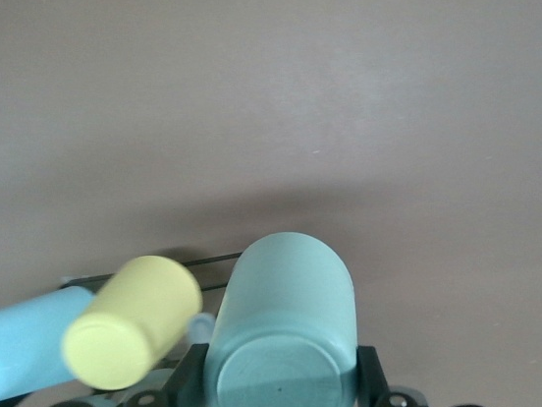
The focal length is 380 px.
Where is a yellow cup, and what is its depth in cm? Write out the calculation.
Position in the image: (136, 318)
Edges: (99, 292), (164, 354)
Span in the image = √((164 - 99)² + (354 - 292)²) = 90 px
Actual span ≈ 6.4 cm
Distance from the camera = focal length × actual span / span in the image = 380 × 6.4 / 90 = 27.0 cm
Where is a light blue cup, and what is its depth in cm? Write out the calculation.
Position in the image: (281, 361)
Edges: (211, 341), (356, 343)
Span in the image = √((356 - 211)² + (343 - 341)²) = 145 px
Actual span ≈ 5.4 cm
Distance from the camera = focal length × actual span / span in the image = 380 × 5.4 / 145 = 14.2 cm
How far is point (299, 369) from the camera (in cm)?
13.0
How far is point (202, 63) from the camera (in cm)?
35.4
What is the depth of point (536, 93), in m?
0.364
